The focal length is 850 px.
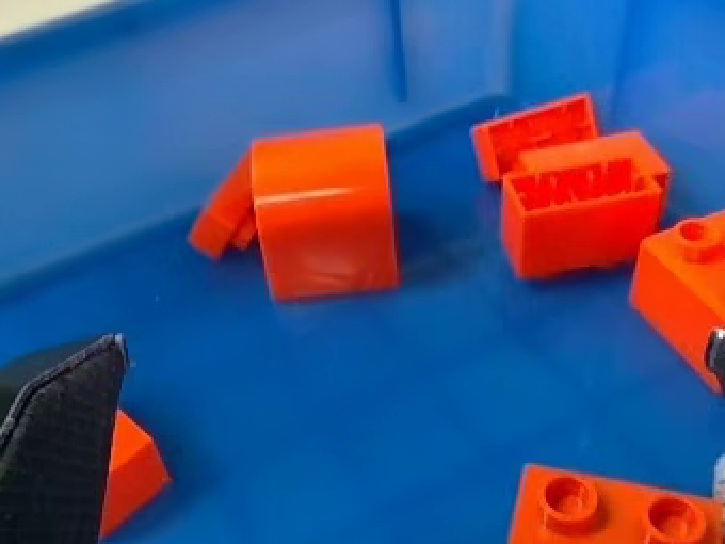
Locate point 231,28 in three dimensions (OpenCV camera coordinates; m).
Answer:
(-0.034, -0.063, 0.219)

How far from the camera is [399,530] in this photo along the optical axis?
16.5 cm

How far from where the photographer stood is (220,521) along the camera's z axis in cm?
16.7

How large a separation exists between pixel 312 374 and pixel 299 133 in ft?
0.254

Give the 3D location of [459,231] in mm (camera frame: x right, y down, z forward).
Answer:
(26, -11, 229)

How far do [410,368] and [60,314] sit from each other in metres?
0.091

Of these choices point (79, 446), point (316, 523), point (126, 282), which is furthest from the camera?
point (126, 282)

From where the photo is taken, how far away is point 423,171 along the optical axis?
24.8 centimetres

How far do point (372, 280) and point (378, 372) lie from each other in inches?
1.04

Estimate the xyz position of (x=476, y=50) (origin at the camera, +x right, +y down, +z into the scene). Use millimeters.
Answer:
(34, -66, 259)

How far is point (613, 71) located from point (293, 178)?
0.091 metres

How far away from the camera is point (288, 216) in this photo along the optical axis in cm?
19.7

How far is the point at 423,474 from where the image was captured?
0.174 metres

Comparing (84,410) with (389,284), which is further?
(389,284)

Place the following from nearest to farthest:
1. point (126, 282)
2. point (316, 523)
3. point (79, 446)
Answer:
point (79, 446), point (316, 523), point (126, 282)

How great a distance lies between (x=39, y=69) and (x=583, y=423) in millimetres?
150

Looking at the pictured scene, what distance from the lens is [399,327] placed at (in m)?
0.204

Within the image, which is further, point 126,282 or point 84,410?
point 126,282

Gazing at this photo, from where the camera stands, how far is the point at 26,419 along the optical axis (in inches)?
2.79

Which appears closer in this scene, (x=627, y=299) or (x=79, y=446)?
(x=79, y=446)

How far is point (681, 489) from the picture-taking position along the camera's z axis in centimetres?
16.6

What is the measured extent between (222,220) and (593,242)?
0.093m

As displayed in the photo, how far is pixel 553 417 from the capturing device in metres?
0.182
